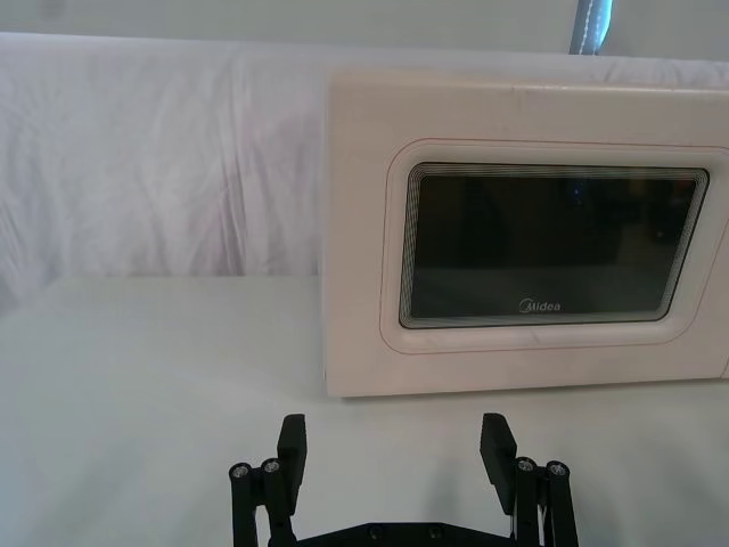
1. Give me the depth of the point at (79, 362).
16.5 in
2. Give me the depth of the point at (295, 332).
19.1 in
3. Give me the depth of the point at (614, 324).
14.5 in
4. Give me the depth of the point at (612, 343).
14.6 in
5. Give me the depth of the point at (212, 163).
24.8 in
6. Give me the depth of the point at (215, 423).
13.8 in
